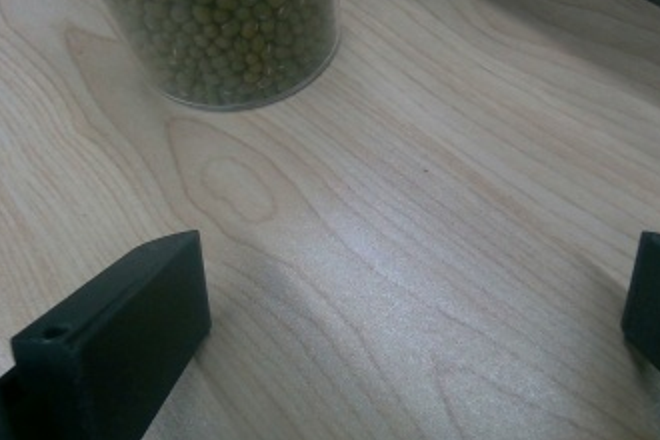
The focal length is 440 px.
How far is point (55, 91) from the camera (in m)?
0.125
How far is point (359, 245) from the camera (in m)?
0.100
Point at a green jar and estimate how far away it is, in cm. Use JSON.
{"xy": [233, 37], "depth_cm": 10.1}
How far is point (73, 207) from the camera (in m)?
0.106
